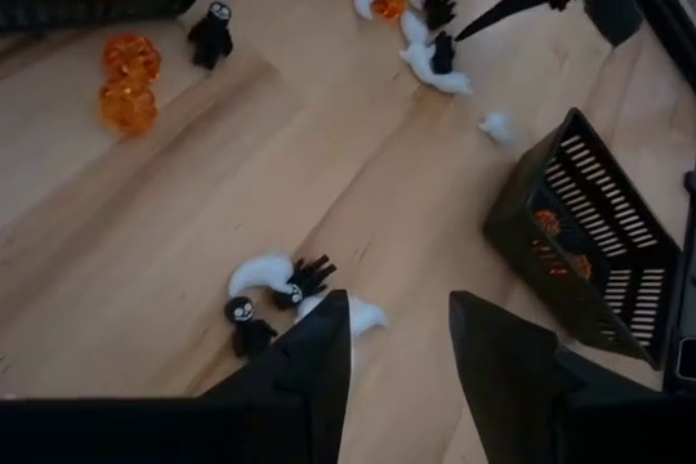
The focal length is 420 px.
Query: After giving the photo a quarter turn to the right, is the gripper above or below the white ghost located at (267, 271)?
Result: below
Query: To push the white ghost toward the gripper, which side of it should your hand go on, left or right, as seen from the camera?
Result: left
